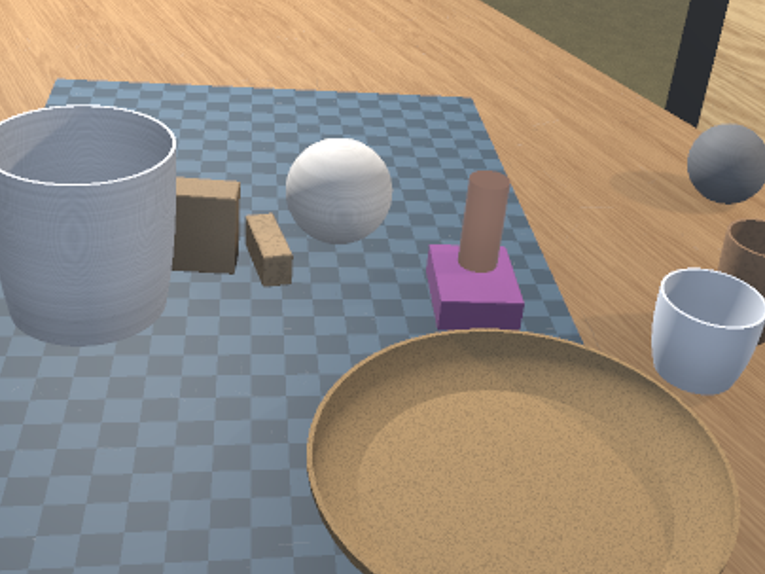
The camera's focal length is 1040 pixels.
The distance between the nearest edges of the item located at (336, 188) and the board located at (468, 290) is 0.035 m.
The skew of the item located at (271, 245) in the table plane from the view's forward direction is 22°.
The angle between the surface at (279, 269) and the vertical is 0°.
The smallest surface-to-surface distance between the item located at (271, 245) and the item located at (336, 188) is 0.010 m.
